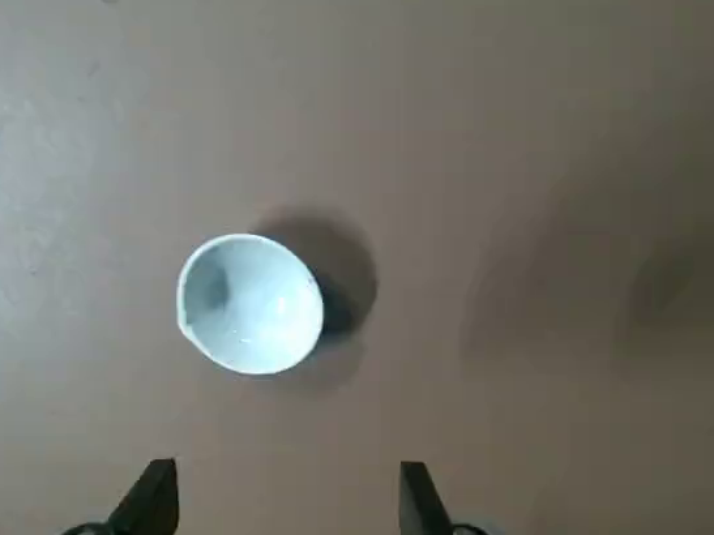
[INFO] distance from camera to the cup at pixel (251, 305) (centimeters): 24.1
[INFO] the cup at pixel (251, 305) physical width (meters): 0.066
